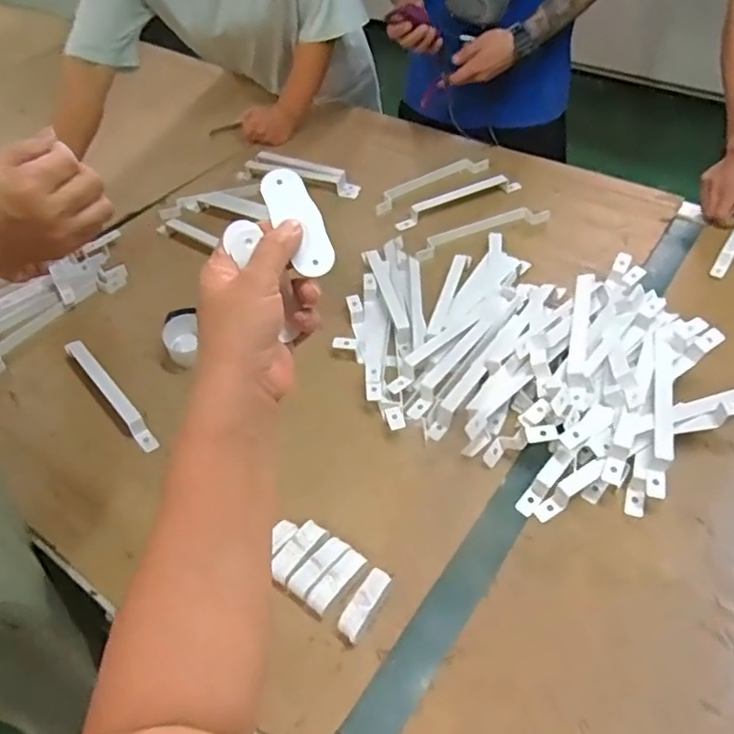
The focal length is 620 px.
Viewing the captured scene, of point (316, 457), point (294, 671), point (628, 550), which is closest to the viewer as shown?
point (294, 671)

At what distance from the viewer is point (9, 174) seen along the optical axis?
18.39 inches

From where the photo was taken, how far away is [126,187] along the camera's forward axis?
122.6 cm

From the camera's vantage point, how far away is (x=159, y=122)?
1.480 metres

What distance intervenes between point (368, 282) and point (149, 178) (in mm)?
545

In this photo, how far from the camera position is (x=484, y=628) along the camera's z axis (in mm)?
662

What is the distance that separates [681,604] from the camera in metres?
0.671

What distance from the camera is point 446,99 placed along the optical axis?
1.261m

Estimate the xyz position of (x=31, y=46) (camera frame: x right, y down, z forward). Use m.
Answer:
(-1.071, -1.021, 1.992)

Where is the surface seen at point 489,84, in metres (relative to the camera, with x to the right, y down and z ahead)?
(0.249, -0.574, 1.268)

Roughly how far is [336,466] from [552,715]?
1.204 feet

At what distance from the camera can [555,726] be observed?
1.964 ft

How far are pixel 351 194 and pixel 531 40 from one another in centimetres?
43.8

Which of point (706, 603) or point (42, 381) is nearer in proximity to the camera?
point (706, 603)

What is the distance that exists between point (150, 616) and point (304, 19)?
4.066ft

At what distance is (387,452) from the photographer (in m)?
0.825

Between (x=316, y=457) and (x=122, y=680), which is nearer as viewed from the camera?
(x=122, y=680)

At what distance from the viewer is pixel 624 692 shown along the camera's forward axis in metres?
0.609

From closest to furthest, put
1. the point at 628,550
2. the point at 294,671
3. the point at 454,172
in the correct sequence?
1. the point at 294,671
2. the point at 628,550
3. the point at 454,172

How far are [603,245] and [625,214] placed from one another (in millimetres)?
78

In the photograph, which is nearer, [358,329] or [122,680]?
[122,680]

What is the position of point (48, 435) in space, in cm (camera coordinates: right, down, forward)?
(-47.5, 10.3, 93.1)

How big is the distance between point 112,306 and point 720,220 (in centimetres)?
105.7
